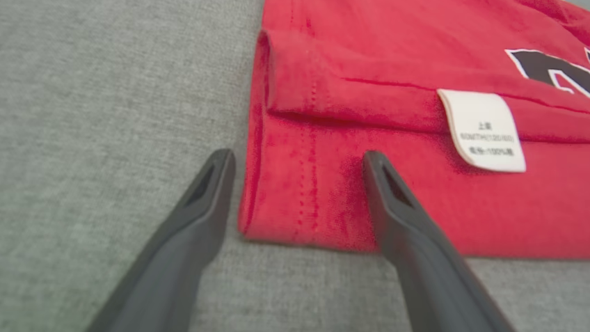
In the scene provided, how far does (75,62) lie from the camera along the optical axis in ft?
0.366

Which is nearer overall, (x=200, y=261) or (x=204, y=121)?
(x=200, y=261)

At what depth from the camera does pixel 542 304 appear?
0.336 feet

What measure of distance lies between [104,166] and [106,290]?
3.3 cm

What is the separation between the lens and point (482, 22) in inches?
7.94

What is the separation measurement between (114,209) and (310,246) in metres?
0.052

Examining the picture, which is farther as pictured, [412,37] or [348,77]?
[412,37]

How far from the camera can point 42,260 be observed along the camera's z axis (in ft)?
0.262

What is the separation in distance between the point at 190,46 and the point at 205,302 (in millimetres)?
91

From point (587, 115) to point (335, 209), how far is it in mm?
123

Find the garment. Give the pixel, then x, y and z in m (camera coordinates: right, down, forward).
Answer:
(422,35), at (0.066, -0.067, 0.169)

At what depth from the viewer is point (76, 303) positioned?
7.7cm

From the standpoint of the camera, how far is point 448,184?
0.368 feet

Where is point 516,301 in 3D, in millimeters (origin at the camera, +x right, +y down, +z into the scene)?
(66, 41, 101)

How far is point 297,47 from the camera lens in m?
0.110

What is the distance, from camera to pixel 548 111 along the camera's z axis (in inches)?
5.12

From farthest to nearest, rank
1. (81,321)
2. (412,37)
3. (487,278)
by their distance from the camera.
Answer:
(412,37) > (487,278) > (81,321)

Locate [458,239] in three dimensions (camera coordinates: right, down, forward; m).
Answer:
(0.050, 0.022, 0.103)
